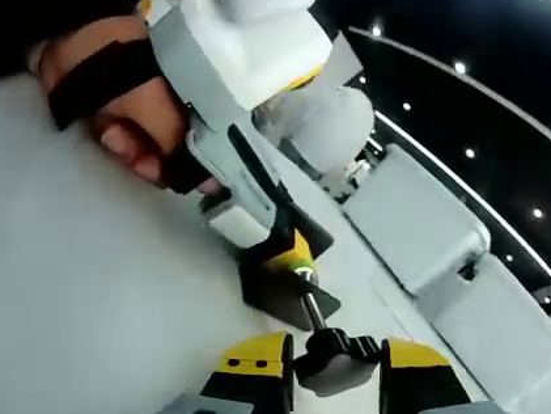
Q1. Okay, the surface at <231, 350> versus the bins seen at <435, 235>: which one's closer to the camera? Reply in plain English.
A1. Of the surface at <231, 350> and the bins seen at <435, 235>, nearest the camera position is the surface at <231, 350>.

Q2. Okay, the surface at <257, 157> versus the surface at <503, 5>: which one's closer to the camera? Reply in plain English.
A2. Of the surface at <257, 157> and the surface at <503, 5>, nearest the camera position is the surface at <257, 157>.

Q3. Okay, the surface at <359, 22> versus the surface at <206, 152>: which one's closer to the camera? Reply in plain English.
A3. Of the surface at <359, 22> and the surface at <206, 152>, nearest the camera position is the surface at <206, 152>.

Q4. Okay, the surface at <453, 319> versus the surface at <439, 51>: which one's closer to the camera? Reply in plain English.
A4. Of the surface at <453, 319> and the surface at <439, 51>, nearest the camera position is the surface at <453, 319>.

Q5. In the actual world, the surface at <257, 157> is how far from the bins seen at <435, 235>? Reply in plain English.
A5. Between the surface at <257, 157> and the bins seen at <435, 235>, the distance is 25.3 inches.

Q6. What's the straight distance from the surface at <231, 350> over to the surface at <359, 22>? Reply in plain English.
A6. Taking depth into account, the surface at <231, 350> and the surface at <359, 22> are 194.3 inches apart.

